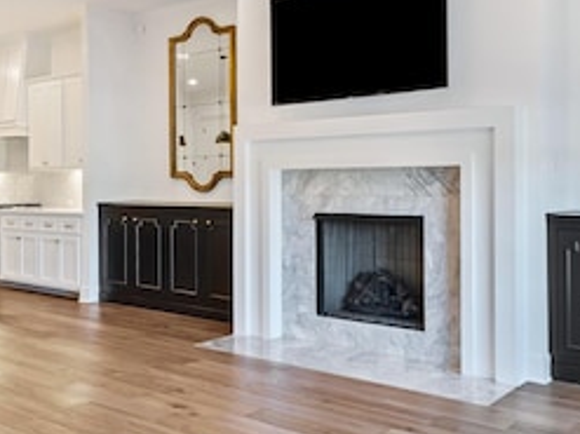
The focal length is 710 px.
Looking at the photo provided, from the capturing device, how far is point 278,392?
4086 millimetres

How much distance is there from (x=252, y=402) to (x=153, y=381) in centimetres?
73

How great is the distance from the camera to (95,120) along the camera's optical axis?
7159 millimetres

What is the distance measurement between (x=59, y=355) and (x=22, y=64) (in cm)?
459

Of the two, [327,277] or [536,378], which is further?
[327,277]

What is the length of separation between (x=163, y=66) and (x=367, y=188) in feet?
10.3

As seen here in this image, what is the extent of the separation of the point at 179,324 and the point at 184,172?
5.39 ft

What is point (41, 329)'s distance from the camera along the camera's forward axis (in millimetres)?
5809

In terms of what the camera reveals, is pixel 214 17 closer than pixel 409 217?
No

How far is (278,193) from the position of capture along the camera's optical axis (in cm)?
537

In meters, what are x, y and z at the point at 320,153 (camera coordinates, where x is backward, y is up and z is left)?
(-5.02, 0.46, -0.21)

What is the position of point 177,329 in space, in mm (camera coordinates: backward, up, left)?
(-5850, -907, 925)

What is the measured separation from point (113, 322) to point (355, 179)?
2513 millimetres

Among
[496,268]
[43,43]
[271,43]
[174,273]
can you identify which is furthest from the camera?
[43,43]

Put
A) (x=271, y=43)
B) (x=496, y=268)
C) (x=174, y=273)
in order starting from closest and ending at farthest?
1. (x=496, y=268)
2. (x=271, y=43)
3. (x=174, y=273)

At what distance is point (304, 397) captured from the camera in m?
4.00

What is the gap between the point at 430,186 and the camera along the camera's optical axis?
4.72 m

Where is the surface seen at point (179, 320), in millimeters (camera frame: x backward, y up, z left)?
(-6259, -890, 969)

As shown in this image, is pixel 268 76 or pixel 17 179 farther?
pixel 17 179

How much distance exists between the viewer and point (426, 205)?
187 inches

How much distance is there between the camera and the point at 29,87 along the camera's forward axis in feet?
26.6

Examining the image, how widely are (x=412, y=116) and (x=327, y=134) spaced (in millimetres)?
681

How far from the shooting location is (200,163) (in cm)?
683
